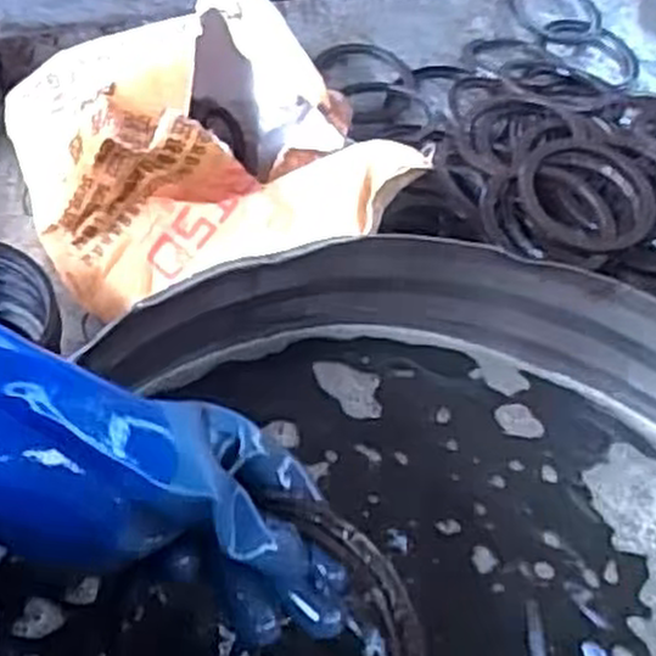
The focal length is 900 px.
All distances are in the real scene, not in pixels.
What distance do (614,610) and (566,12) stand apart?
0.96m

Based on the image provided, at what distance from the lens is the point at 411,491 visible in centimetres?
57.5

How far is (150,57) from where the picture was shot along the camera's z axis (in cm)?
88.4

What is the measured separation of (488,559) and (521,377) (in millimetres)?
133

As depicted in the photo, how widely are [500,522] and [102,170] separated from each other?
45.3 centimetres

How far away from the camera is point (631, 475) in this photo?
61.9cm

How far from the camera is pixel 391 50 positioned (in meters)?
1.19

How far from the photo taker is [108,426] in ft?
1.23

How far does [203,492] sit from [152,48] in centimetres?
61.9

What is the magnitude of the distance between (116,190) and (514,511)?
1.477 feet

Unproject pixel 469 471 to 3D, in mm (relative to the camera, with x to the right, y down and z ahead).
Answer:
(82, 85, 595)

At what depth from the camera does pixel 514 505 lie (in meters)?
0.59

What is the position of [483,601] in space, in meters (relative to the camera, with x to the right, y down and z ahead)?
(0.082, 0.150, 0.551)

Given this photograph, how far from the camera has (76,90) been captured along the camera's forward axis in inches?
35.72

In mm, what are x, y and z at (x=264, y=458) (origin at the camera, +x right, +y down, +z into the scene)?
(-32, 59, 433)

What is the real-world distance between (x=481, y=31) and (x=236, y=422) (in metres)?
0.98

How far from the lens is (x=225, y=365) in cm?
59.4

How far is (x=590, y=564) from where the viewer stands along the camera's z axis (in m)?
0.58
